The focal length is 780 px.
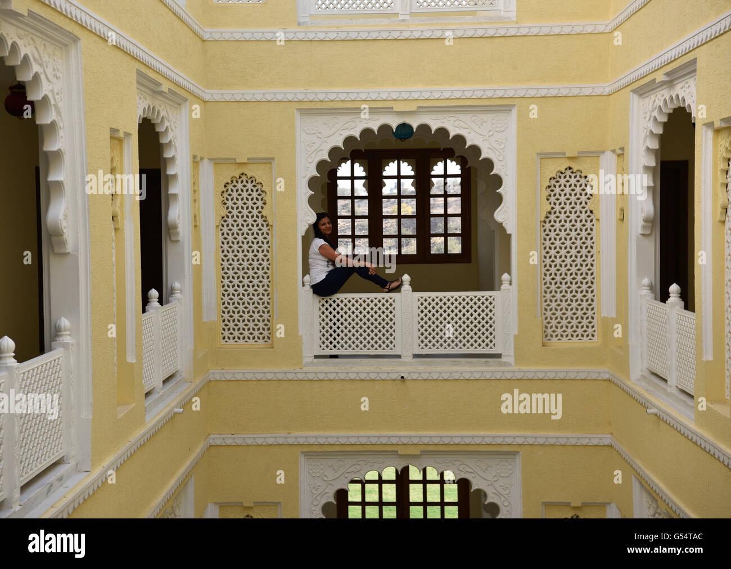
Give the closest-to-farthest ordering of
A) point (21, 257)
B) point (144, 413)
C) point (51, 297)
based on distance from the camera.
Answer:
point (51, 297) → point (144, 413) → point (21, 257)

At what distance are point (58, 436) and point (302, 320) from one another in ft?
10.9

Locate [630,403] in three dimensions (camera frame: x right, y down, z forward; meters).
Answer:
(2.09, 0.94, 6.14)

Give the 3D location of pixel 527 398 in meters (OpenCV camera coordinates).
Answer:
(1.43, 1.01, 6.90)

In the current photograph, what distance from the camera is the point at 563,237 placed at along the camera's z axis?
691cm

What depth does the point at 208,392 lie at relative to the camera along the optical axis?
22.9 feet

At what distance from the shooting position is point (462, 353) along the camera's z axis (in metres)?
7.77

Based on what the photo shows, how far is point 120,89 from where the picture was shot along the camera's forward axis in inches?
185

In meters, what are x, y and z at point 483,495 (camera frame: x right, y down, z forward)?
(1.15, 2.05, 7.59)

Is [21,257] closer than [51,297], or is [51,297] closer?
[51,297]

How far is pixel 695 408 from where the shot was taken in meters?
4.80

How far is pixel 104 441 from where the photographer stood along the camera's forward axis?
4.38 m

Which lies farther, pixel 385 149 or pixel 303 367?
pixel 385 149

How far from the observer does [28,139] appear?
6.65 metres

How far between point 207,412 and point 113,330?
259 cm

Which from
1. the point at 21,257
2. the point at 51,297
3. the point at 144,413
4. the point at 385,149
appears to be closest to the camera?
the point at 51,297

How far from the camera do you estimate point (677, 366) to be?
17.5ft

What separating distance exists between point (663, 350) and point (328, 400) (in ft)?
9.50

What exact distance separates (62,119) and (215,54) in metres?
3.12

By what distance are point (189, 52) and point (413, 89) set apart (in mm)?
1925

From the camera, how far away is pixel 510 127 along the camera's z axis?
6.89m

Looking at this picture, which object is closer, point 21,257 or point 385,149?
point 21,257

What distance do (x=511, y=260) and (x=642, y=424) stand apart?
186 cm
